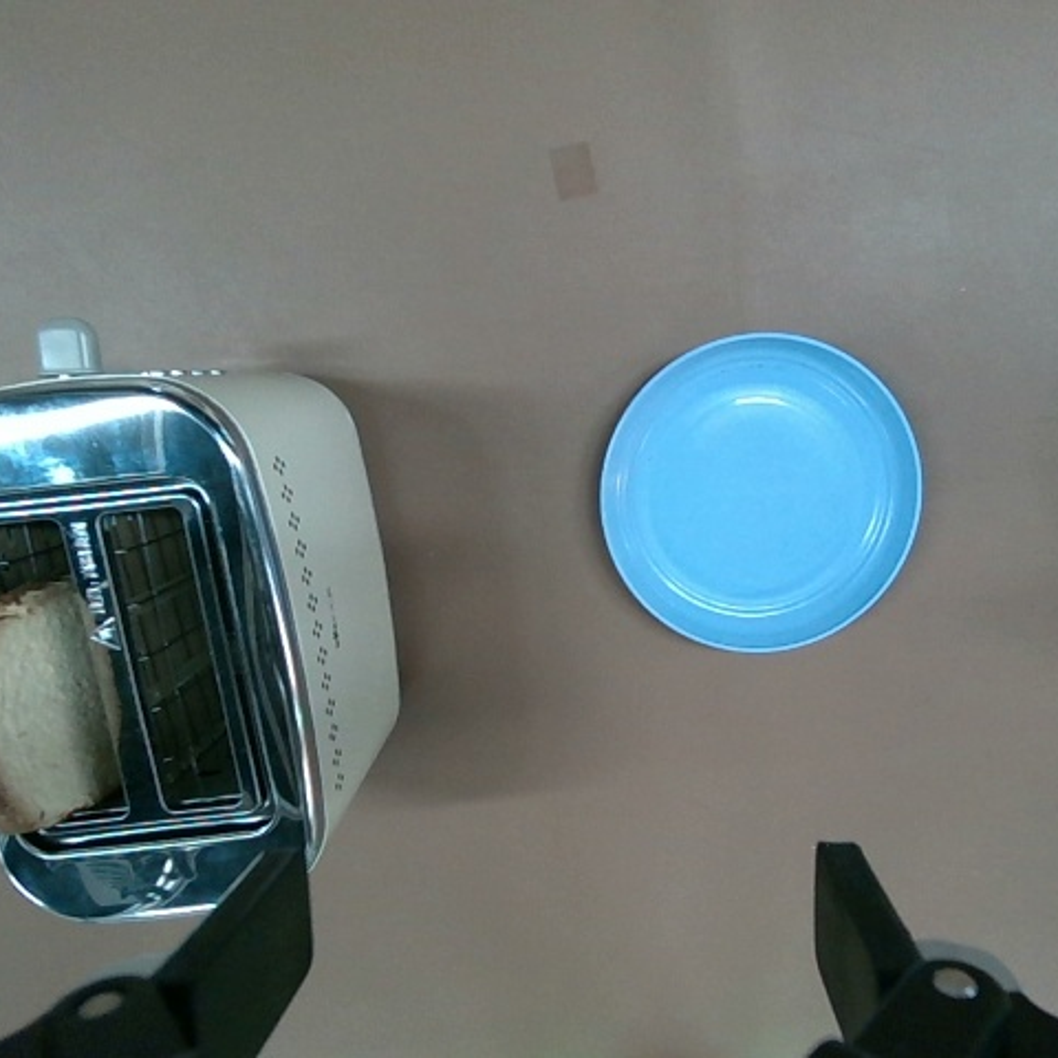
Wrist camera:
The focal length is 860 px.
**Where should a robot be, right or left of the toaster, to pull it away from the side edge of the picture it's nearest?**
right

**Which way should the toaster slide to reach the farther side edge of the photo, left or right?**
right

